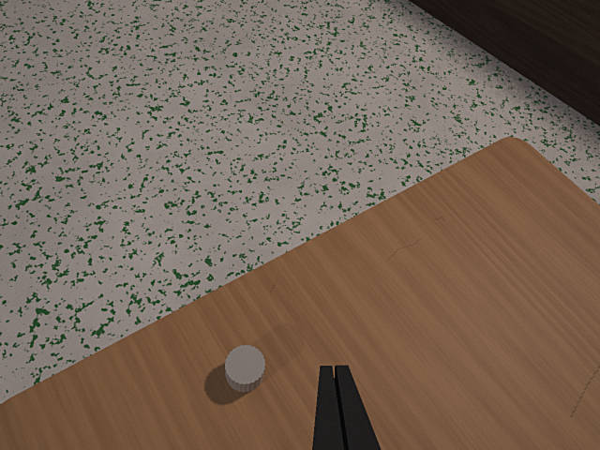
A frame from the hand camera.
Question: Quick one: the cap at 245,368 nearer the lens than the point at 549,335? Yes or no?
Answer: Yes.

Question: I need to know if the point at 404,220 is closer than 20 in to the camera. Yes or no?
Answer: Yes.

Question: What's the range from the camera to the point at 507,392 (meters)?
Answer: Approximately 0.247 m.

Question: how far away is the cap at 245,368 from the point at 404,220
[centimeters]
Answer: Approximately 13.4 cm.

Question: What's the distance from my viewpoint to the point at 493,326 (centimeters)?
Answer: That's 26.6 cm.

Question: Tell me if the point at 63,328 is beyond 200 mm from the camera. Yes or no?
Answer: Yes.

